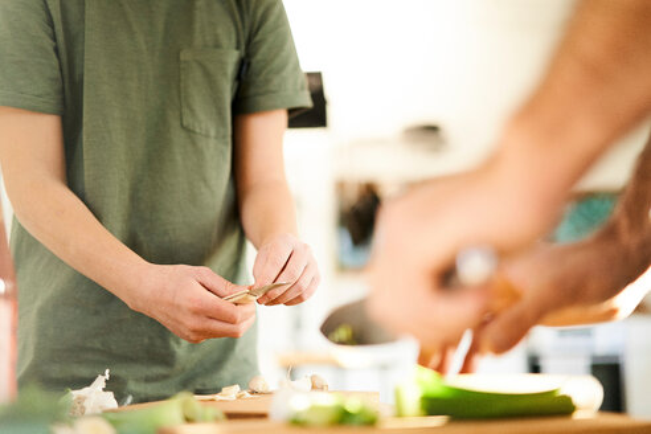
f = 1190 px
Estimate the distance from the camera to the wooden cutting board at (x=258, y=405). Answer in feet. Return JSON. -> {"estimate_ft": 5.1}
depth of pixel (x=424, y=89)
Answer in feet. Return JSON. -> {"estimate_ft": 5.8}
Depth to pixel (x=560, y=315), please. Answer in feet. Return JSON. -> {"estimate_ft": 5.5}
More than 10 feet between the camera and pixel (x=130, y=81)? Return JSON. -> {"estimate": false}
